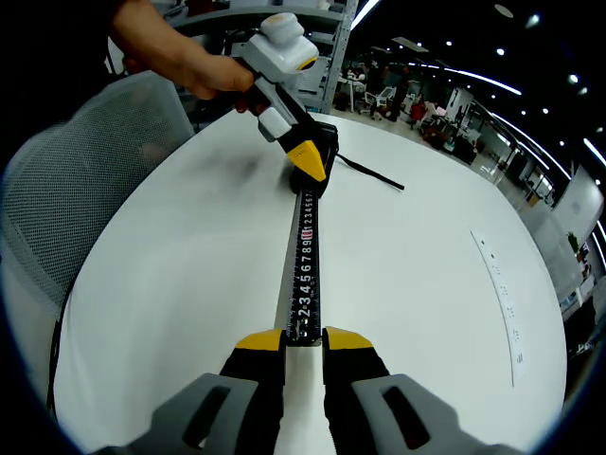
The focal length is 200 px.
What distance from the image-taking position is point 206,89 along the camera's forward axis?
160 millimetres

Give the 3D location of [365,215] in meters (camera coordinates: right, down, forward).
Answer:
(0.077, -0.024, 0.253)

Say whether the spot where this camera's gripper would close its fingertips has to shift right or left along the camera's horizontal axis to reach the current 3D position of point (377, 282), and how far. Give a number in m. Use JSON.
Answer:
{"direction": "right", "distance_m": 0.067}

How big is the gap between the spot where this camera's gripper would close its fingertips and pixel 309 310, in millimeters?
11

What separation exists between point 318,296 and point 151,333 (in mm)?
144

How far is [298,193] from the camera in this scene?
9.73 inches

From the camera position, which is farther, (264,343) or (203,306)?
(203,306)

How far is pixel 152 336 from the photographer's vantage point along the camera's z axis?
4.41 inches

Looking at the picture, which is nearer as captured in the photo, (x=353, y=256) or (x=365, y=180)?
(x=353, y=256)

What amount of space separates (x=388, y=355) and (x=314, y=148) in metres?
0.22

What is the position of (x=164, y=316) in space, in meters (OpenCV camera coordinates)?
(-0.120, 0.069, 0.127)

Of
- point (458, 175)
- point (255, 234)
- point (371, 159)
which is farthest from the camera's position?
point (458, 175)

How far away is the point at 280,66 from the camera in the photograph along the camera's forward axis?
151 mm

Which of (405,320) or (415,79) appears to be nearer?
(405,320)

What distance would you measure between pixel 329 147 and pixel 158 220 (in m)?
0.22

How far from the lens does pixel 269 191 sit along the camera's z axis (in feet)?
0.82

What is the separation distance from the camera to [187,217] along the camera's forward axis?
200 millimetres

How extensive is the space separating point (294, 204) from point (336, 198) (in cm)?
6.1

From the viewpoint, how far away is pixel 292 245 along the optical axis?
0.20 meters

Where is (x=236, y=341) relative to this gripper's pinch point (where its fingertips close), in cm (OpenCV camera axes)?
(-5.8, 2.1, 0.5)

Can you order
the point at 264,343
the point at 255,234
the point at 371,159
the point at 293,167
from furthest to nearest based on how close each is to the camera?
the point at 371,159 > the point at 293,167 > the point at 255,234 > the point at 264,343

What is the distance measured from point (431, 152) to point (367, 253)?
0.60 metres

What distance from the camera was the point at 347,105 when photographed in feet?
11.73

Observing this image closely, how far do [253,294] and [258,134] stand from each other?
34.4 cm

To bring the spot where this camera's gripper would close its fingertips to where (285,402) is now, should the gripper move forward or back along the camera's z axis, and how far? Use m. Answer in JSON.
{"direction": "back", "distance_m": 0.020}

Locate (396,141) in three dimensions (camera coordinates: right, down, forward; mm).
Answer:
(272, -281, 521)

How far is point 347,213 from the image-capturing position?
0.817ft
